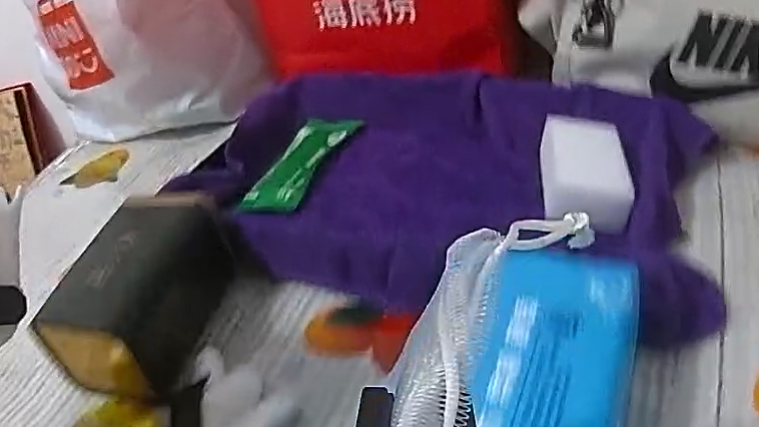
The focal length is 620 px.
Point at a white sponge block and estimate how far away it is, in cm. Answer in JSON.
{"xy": [583, 157], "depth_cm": 37.5}
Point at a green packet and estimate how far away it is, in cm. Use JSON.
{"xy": [282, 188], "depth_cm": 45.7}
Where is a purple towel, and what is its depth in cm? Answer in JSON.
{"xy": [444, 157], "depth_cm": 45.5}
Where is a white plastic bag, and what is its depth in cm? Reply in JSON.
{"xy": [143, 48], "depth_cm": 50.8}
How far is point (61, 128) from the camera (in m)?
0.891
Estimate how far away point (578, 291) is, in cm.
26.1
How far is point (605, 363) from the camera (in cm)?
23.1
